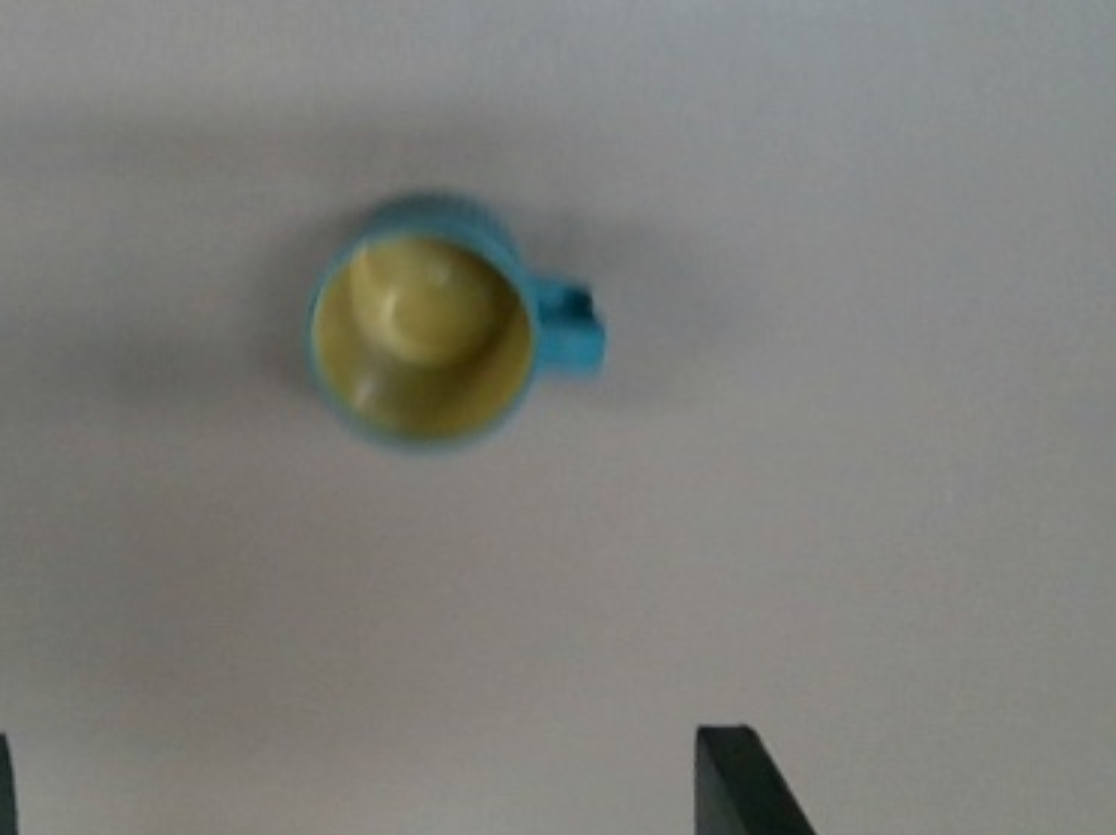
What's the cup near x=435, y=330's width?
9.5 cm

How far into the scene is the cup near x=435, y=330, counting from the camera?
49.1 cm

